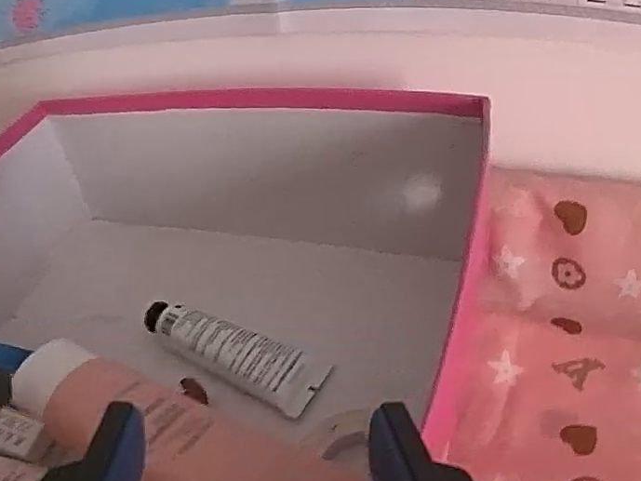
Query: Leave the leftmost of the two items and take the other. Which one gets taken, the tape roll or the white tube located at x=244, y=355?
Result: The tape roll.
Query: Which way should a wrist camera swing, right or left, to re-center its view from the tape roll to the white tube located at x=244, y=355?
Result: Left.
